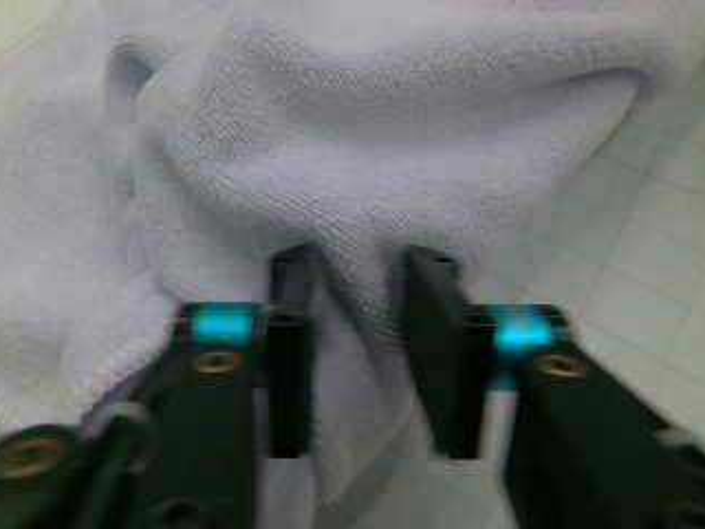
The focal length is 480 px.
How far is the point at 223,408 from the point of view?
0.060 m

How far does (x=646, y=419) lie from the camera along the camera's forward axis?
6.4cm

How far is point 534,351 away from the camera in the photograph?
0.077 metres

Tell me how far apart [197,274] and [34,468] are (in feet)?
0.202

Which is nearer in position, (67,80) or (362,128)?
(362,128)

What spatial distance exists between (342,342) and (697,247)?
0.387 feet

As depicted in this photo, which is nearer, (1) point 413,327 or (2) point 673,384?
(1) point 413,327

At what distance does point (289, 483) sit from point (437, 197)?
68mm

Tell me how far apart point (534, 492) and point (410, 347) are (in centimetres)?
3.4

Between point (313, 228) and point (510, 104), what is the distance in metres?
0.066

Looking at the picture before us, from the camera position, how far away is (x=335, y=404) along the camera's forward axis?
0.097m

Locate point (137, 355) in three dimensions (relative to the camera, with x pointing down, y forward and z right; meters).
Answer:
(0.018, 0.093, -0.043)

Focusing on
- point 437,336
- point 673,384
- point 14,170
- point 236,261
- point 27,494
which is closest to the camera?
point 27,494

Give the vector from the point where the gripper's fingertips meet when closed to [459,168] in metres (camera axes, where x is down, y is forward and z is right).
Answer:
(-0.031, 0.004, 0.025)

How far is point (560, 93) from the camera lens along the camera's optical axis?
0.132 m

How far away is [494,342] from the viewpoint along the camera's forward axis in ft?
0.254

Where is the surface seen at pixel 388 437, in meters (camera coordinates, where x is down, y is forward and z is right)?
(0.039, 0.109, 0.008)

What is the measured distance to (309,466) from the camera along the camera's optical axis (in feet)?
0.304

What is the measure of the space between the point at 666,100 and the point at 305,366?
173 millimetres

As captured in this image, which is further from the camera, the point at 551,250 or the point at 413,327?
the point at 551,250

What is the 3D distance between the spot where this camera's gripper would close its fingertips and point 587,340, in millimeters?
71

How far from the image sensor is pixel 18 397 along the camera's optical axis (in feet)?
0.400

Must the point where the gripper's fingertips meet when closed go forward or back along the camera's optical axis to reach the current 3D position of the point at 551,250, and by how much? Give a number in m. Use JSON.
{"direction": "forward", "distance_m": 0.038}

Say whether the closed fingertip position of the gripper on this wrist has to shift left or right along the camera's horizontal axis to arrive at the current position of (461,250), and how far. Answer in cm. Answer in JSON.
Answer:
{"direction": "right", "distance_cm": 2.5}

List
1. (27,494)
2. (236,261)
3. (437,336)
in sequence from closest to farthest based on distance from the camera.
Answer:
(27,494) < (437,336) < (236,261)

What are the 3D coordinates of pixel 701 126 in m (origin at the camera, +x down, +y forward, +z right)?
(-0.047, 0.172, 0.119)

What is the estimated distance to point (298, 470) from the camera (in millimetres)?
92
